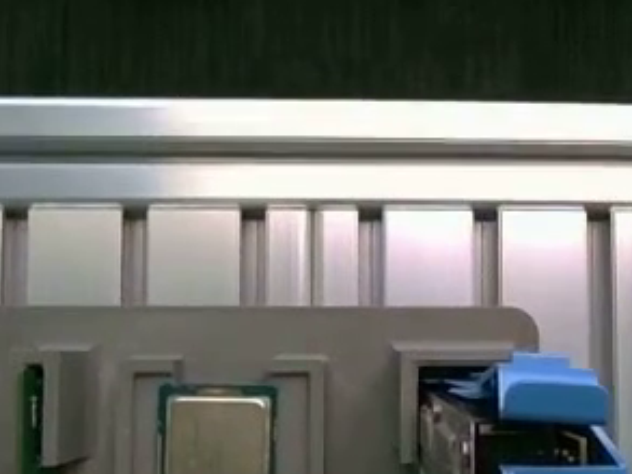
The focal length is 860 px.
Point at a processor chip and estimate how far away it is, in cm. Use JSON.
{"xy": [212, 427], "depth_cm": 26.5}
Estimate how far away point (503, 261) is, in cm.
29.5
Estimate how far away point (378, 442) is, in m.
0.28
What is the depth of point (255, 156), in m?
0.30
